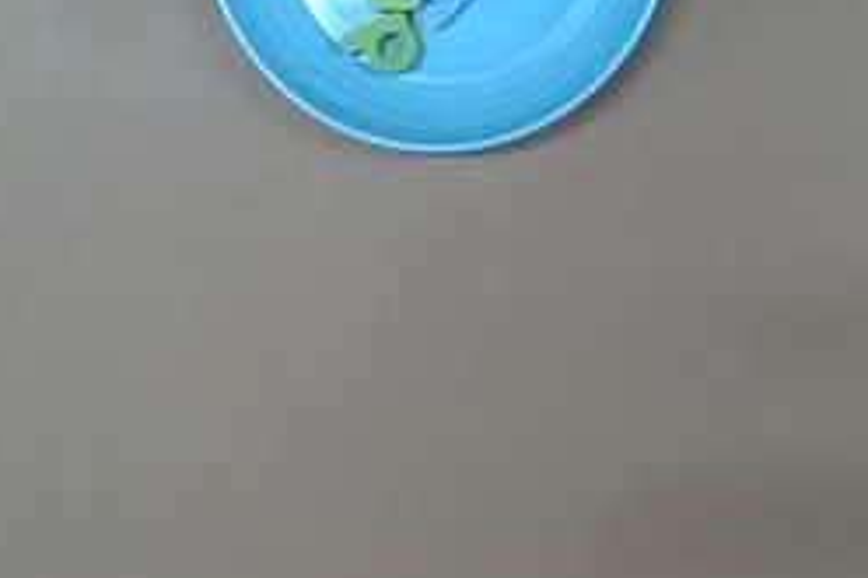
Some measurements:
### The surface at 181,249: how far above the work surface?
around 0.0 centimeters

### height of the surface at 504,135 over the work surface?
around 2.1 centimeters

